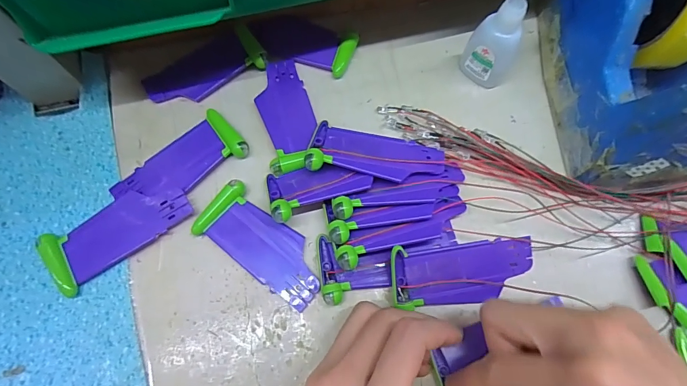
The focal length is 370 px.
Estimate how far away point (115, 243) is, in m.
0.23
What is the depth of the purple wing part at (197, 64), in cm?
27.9
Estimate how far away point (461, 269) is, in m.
0.22
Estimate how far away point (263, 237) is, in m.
0.23
